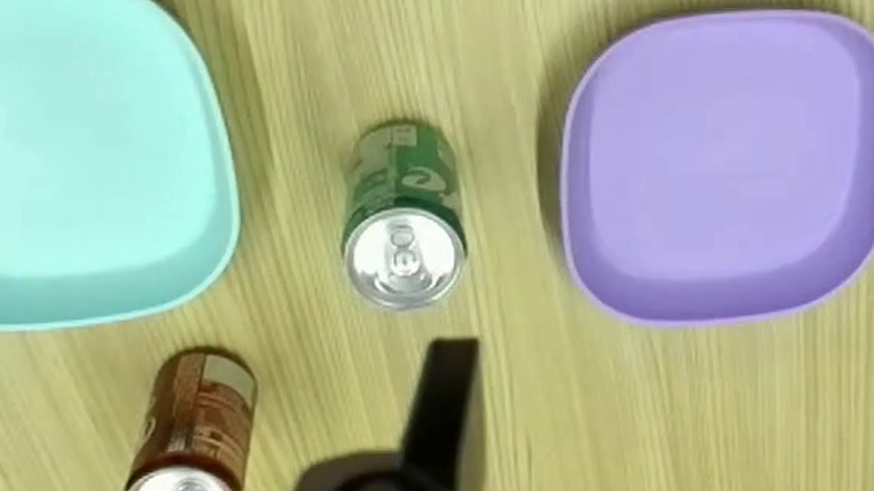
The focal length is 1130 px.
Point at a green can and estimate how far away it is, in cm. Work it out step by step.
Location: (403, 178)
Edge pixels: (346, 216), (460, 216)
Size in pixels = 460 - 346 = 114 px
Actual size ≈ 5.1 cm
Depth = focal length × actual size / size in pixels = 1130 × 5.1 / 114 = 50.6 cm
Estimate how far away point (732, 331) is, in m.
0.684
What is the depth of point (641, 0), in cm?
57.2
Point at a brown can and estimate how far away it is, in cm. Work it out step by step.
Location: (201, 409)
Edge pixels: (145, 426), (249, 444)
Size in pixels = √((249 - 145)² + (444 - 426)²) = 106 px
Actual size ≈ 5.3 cm
Depth = focal length × actual size / size in pixels = 1130 × 5.3 / 106 = 56.5 cm
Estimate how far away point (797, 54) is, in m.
0.597
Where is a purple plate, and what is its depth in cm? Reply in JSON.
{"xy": [734, 156], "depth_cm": 62.2}
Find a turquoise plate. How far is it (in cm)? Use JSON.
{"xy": [19, 141], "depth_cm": 55.8}
